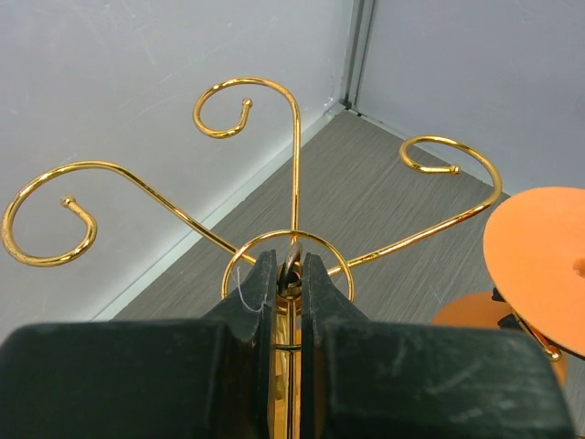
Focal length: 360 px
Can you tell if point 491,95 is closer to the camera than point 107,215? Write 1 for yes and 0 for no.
0
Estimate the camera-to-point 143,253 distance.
~49.5 cm
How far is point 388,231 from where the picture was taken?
~54.6 cm
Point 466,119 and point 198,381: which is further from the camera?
Point 466,119
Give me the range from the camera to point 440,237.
~54.1 cm
